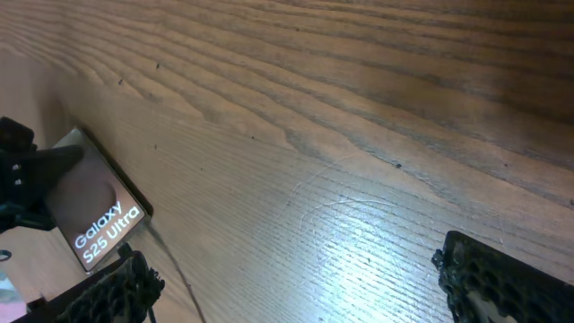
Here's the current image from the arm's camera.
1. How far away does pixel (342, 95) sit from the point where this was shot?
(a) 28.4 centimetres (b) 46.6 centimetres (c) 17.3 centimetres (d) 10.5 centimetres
c
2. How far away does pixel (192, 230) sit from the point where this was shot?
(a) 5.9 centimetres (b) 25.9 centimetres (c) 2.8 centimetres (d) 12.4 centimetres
b
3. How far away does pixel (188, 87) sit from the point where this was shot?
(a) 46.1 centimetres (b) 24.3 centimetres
b
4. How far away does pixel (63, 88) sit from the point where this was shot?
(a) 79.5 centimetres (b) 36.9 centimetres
b
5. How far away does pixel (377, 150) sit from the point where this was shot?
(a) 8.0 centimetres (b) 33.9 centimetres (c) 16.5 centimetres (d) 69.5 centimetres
c
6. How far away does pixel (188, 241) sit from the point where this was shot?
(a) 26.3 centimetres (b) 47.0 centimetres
a
